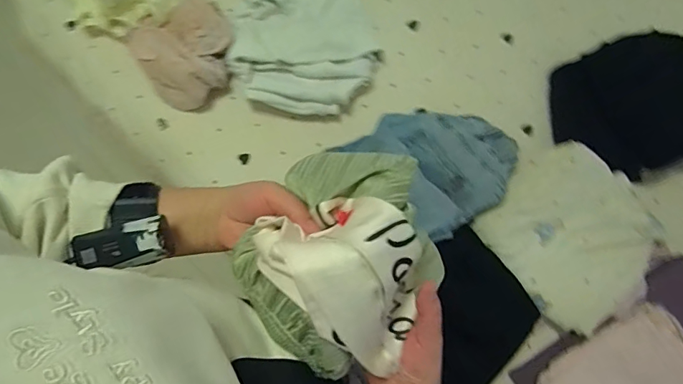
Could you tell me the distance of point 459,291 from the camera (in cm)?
77.1

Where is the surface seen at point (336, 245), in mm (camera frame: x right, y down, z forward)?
(-3, 37, 314)

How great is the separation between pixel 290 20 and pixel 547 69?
49.9 centimetres

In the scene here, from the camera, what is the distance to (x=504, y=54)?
88.1 centimetres

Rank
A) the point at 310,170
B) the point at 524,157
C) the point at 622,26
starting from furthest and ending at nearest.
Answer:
the point at 622,26 > the point at 524,157 > the point at 310,170

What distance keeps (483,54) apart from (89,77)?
0.767 m

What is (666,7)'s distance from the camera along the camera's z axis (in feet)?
2.956

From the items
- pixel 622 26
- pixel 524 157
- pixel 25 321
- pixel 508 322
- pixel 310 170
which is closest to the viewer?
pixel 25 321

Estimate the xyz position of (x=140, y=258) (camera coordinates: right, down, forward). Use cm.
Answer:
(-15.2, 5.0, 34.5)

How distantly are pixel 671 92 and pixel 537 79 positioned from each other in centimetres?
22.8

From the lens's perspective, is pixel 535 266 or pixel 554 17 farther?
pixel 554 17

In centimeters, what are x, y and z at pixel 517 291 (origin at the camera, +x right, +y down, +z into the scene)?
(29.6, 16.8, 76.0)

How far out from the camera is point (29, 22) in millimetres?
921

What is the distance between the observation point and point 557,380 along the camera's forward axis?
71.7 centimetres

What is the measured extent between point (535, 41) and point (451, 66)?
0.175 metres

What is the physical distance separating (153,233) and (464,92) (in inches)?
27.03

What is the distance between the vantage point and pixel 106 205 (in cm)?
37.2

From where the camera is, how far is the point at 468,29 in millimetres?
885

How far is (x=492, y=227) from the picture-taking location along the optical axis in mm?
788

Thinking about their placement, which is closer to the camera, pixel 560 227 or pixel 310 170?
pixel 310 170

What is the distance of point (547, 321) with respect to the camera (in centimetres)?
77.8

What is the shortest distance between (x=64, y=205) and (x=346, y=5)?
26.76 inches

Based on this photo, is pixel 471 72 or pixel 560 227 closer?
pixel 560 227
